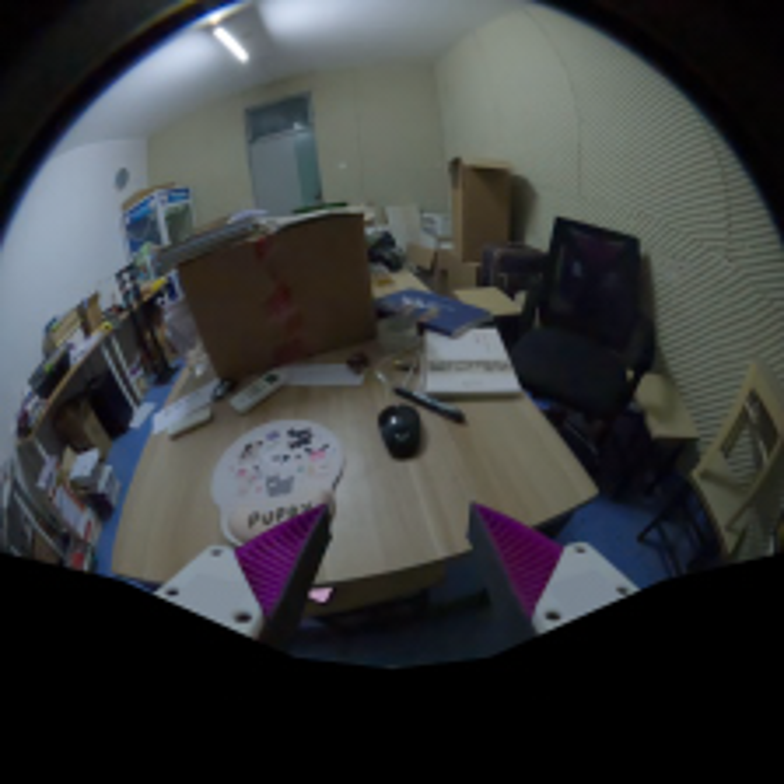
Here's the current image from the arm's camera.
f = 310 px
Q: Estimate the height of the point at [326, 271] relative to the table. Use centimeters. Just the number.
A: 19.7
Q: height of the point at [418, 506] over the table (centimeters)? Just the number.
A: 0.0
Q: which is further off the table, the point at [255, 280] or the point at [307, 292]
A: point at [255, 280]
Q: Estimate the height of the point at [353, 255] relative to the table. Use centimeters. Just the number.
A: 21.7
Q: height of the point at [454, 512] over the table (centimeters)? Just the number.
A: 0.0
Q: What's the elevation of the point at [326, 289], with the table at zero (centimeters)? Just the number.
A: 15.6
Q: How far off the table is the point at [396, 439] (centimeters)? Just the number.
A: 2.8
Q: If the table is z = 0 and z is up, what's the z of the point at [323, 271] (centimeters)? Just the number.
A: 19.9
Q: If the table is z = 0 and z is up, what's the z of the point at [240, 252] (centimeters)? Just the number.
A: 28.9
